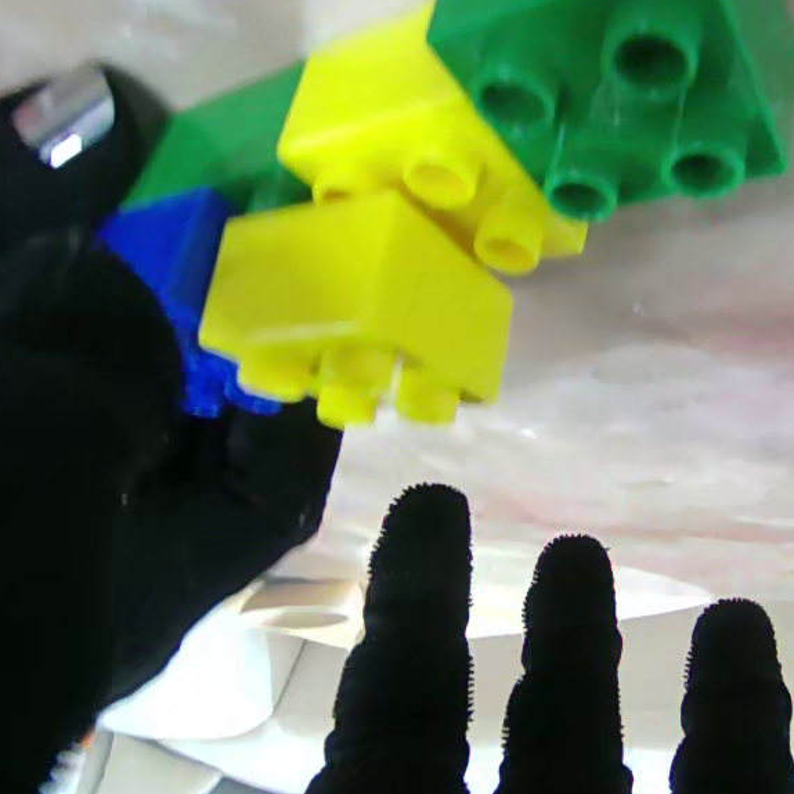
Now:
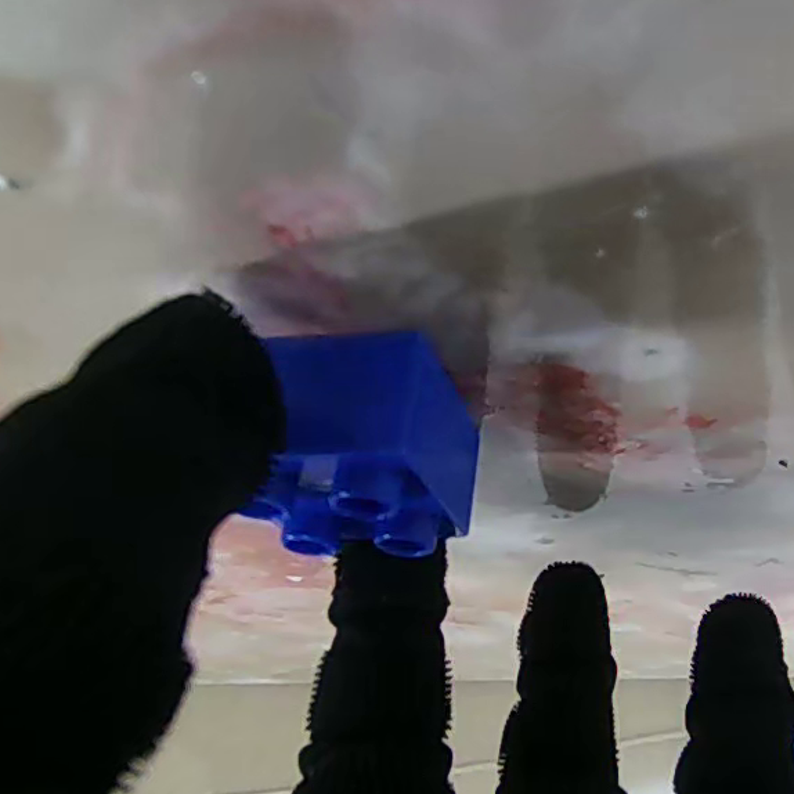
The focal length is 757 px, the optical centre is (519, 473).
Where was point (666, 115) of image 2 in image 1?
out of view
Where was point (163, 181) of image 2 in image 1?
out of view
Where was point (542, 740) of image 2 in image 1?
moved
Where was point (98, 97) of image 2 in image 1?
out of view
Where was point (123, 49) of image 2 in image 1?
out of view
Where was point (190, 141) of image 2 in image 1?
out of view
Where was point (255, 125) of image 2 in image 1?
out of view
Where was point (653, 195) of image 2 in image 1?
out of view
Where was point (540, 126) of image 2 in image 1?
out of view
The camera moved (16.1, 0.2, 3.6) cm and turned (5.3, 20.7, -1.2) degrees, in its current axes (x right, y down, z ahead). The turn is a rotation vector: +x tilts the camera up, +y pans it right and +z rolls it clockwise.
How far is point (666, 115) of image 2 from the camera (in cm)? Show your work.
Same point in image 1: out of view, so can't triangulate
Estimated depth ≈ 7.7 cm
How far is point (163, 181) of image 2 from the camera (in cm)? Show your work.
Same point in image 1: out of view, so can't triangulate
Estimated depth ≈ 8.8 cm
